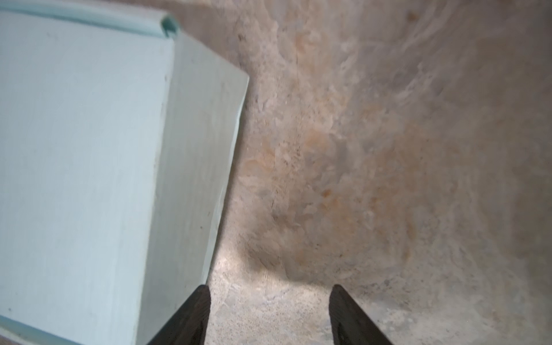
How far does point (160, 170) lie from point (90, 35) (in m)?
0.058

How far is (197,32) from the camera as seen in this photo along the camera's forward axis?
0.375 ft

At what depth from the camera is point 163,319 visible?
10.2 centimetres

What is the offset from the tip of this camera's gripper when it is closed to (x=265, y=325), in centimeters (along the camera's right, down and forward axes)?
(0.1, 3.4, 3.2)

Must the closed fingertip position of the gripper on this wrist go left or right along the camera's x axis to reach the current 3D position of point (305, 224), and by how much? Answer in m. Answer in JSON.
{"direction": "right", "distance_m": 0.025}

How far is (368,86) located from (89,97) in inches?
5.24

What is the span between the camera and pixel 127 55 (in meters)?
0.079

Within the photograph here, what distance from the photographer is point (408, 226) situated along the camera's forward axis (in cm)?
10.9

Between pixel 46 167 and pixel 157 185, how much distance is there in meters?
0.054

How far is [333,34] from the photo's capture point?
0.343 ft

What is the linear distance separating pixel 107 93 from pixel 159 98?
0.023 metres

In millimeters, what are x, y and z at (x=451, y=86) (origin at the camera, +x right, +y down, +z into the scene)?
(95, -48, 99)

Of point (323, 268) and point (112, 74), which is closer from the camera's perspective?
point (112, 74)

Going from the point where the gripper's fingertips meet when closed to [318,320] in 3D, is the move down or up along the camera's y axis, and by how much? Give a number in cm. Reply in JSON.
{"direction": "down", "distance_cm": 2.8}

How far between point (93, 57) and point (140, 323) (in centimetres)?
11.2

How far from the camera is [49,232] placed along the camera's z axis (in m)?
0.091

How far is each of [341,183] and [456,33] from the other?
3.47 inches

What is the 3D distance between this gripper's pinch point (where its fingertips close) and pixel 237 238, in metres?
0.039

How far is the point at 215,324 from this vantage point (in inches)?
5.16

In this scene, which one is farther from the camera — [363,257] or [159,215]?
[363,257]

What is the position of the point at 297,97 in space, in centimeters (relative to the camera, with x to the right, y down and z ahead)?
(1.8, -4.7, 11.0)

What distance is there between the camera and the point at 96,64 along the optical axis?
81 millimetres

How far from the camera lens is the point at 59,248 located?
0.091 metres

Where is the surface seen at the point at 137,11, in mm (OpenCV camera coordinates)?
(-50, -64, 76)

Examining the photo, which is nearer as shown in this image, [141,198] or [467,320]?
[141,198]
